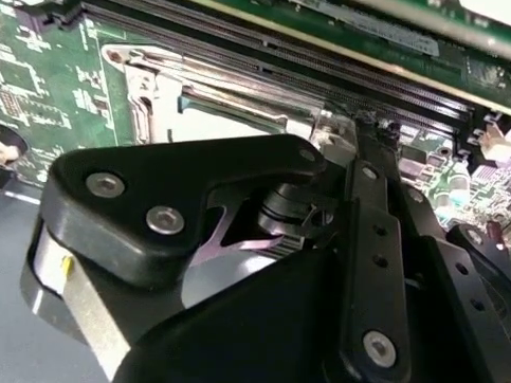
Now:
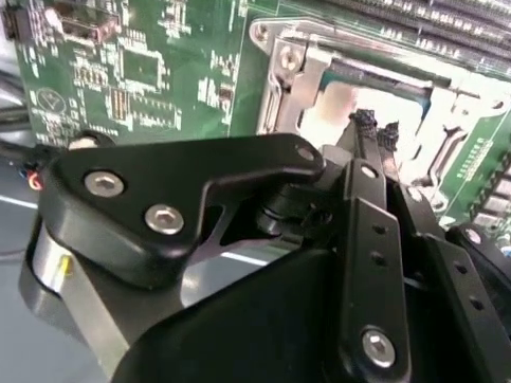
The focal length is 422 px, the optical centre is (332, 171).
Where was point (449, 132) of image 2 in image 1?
hidden
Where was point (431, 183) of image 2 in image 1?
hidden
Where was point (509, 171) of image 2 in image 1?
hidden
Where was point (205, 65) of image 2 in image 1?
[74, 77]
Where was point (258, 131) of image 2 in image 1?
[136, 141]
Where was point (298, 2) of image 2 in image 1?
[140, 31]
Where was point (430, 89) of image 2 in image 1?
[285, 120]
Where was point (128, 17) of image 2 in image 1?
out of view
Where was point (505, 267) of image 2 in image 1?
on the gripper
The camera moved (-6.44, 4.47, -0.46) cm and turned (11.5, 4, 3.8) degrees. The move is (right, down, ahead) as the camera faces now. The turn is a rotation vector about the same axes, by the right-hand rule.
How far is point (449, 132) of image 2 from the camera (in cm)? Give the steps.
In image 1: hidden, so can't triangulate
Estimated depth ≈ 16.9 cm
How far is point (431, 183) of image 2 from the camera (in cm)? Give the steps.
In image 1: hidden, so can't triangulate
Estimated depth ≈ 18.6 cm
